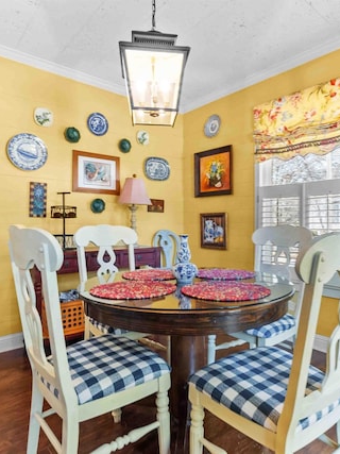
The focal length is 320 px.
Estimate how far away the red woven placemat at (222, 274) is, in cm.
187.7
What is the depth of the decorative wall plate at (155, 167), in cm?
371.9
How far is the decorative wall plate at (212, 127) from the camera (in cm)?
357.8
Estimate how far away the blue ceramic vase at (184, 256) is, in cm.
166.5
